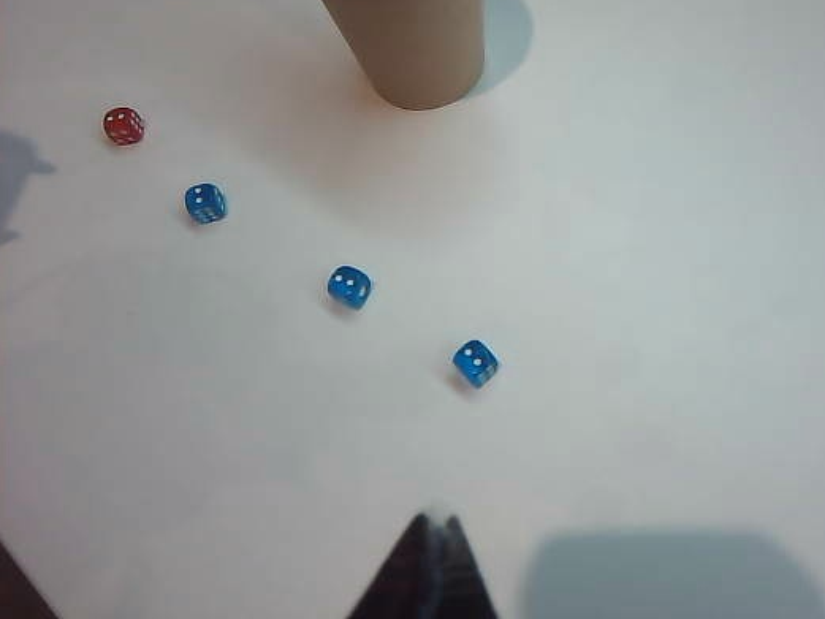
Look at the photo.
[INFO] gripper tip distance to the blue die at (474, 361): 145 mm.
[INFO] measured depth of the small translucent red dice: 310 mm.
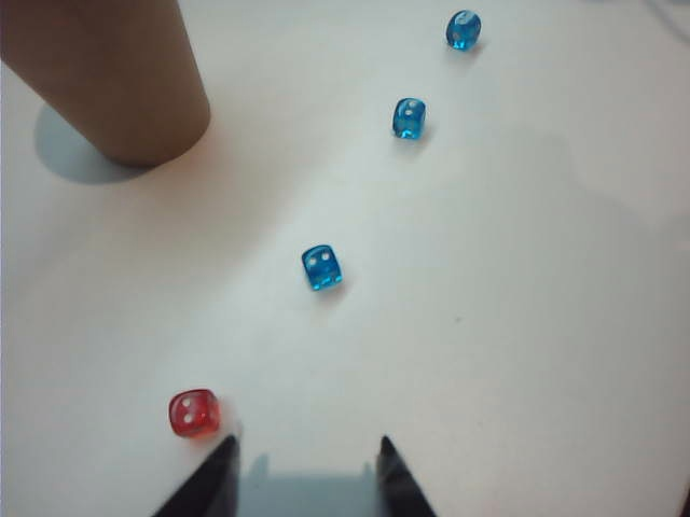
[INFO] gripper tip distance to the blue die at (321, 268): 78 mm.
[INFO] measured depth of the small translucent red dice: 146 mm.
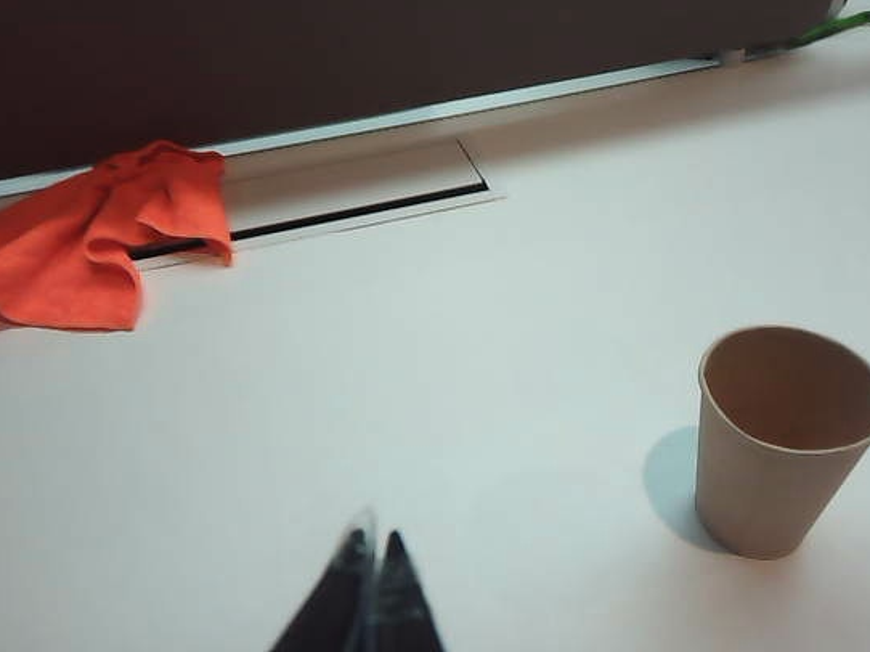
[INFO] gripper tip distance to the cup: 311 mm.
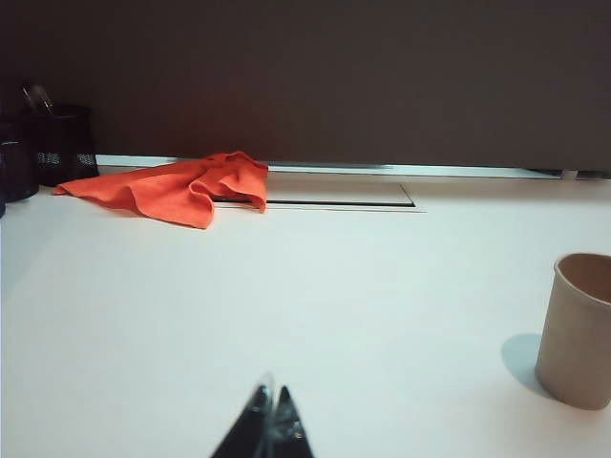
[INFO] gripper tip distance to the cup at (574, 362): 282 mm.
